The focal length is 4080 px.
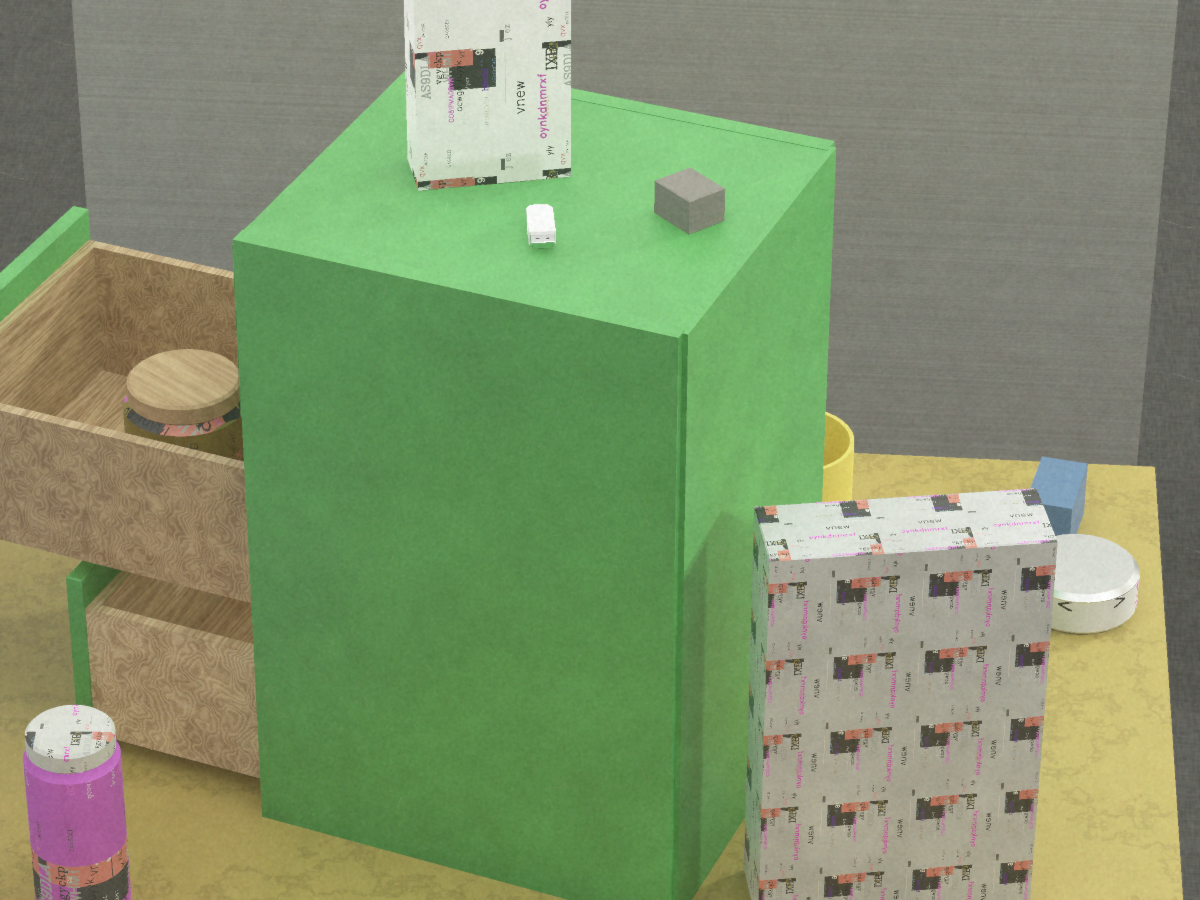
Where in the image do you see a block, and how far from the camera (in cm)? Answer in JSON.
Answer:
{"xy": [689, 200], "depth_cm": 248.1}

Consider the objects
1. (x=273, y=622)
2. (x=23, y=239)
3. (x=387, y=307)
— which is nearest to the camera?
(x=387, y=307)

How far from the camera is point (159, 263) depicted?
282.8 cm

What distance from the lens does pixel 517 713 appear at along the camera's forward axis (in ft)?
8.487

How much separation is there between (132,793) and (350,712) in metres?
0.193

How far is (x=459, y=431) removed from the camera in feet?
8.170

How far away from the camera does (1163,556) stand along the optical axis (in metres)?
4.315

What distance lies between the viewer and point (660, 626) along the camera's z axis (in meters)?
2.505

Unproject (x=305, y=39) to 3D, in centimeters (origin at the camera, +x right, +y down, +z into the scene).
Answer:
(-23.7, -33.1, 329.3)

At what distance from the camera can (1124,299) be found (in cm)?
336.2

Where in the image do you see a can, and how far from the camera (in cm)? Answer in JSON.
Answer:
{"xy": [1093, 585], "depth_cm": 289.5}

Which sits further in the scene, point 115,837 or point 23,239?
point 23,239

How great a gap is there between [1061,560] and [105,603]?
2.257 feet

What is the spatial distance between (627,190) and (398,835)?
0.463m

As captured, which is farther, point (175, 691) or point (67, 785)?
point (175, 691)

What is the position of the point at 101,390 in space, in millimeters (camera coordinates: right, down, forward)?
(-351, -42, 2875)

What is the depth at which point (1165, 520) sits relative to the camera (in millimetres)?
4374

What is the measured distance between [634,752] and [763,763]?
0.267ft

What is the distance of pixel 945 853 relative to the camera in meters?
2.613
